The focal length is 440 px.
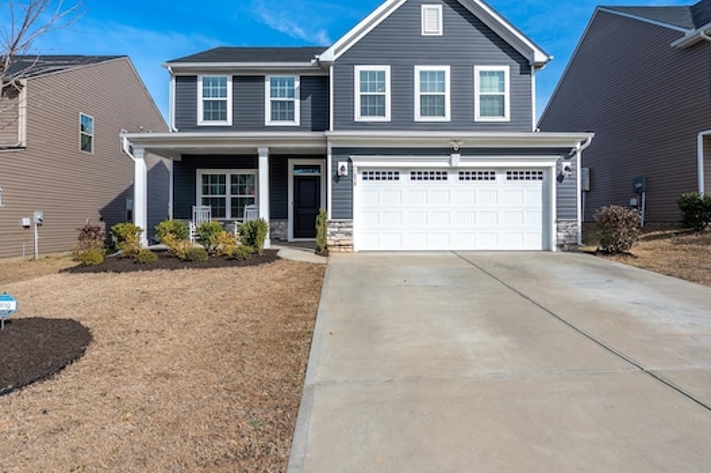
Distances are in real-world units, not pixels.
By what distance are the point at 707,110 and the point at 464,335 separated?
1324 centimetres

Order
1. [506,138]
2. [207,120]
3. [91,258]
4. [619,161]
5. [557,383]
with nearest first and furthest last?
[557,383] → [91,258] → [506,138] → [207,120] → [619,161]

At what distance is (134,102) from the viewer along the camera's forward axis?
17539 mm

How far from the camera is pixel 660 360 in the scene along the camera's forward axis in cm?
426

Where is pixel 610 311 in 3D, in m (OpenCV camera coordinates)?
(3.38, 0.99, 5.94)

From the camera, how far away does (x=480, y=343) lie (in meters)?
4.72

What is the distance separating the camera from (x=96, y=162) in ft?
50.6

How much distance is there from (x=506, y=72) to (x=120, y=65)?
46.1 feet

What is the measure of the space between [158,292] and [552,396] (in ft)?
19.4

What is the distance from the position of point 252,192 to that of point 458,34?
783 cm

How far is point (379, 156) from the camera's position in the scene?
11.3m

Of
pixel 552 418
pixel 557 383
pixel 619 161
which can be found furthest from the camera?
pixel 619 161

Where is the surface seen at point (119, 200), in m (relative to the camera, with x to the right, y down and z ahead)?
(-9.29, -1.43, 17.01)

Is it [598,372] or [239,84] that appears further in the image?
[239,84]

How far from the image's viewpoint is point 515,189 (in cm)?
1157

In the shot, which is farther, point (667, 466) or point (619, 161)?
point (619, 161)

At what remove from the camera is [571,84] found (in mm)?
20145

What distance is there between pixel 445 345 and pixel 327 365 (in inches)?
51.5

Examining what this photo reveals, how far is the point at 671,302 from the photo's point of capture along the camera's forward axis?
646 centimetres

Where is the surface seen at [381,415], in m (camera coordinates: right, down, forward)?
(0.19, 1.30, 3.27)

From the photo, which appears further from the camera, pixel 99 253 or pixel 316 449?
pixel 99 253

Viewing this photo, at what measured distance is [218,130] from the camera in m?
13.2

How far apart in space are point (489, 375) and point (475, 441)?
1096 mm
